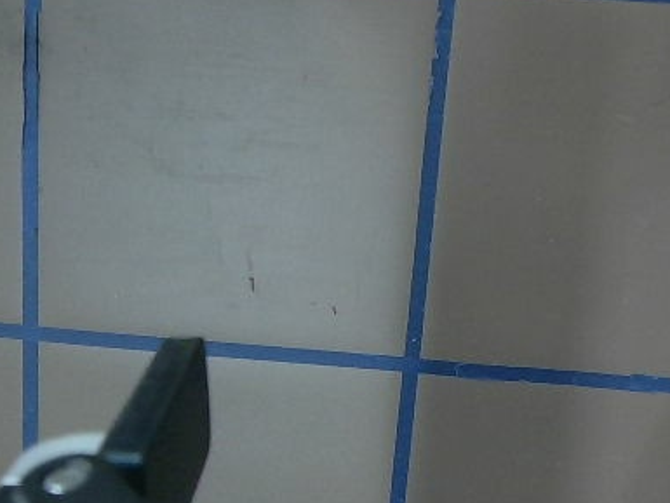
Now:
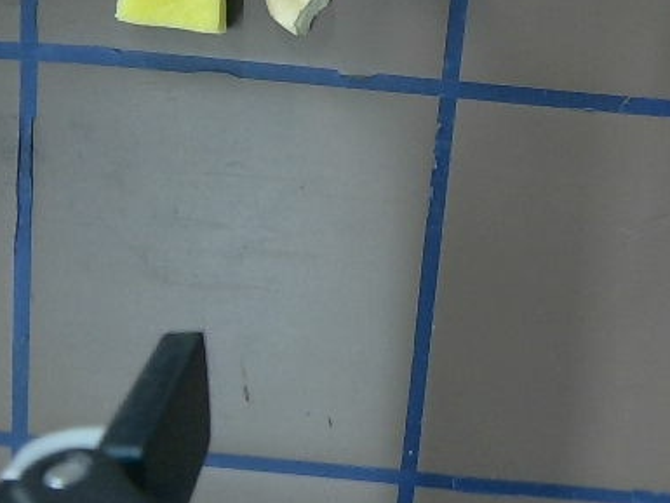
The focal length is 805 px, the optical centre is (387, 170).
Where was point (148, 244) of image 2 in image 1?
[153, 136]
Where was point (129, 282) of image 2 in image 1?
[135, 175]
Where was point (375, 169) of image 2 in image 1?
[376, 59]
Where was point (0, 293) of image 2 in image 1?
[8, 186]
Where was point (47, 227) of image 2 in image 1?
[54, 120]
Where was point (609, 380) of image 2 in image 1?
[609, 266]
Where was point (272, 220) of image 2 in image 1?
[275, 110]
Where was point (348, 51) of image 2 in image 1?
out of view
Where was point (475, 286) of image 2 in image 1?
[476, 174]
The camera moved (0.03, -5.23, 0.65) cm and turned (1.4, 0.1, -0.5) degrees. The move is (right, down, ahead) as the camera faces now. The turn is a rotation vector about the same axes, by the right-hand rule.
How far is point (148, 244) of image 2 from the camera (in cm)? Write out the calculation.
Same point in image 1: (153, 136)
Lens distortion: small
Corrected for the turn = (153, 136) rotated by (-1.4, -0.1, 0.5) degrees = (152, 154)
Parallax in y = 154 - 244 = -90 px
Pixels from centre = 154 - 170 = -16 px
Depth = (focal length * move down - pixels from centre * move ahead) / parallax = (805 * (-5.23) - (-16) * 0.65) / (-90) = (-4210.15 - (-10.4)) / (-90) = -4199.75 / (-90) = 46.7 cm
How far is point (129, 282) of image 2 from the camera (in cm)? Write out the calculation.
Same point in image 1: (135, 175)
Lens distortion: small
Corrected for the turn = (135, 175) rotated by (-1.4, -0.1, 0.5) degrees = (133, 192)
Parallax in y = 192 - 282 = -90 px
Pixels from centre = 192 - 170 = 22 px
Depth = (focal length * move down - pixels from centre * move ahead) / parallax = (805 * (-5.23) - 22 * 0.65) / (-90) = (-4210.15 - 14.3) / (-90) = -4224.45 / (-90) = 46.9 cm
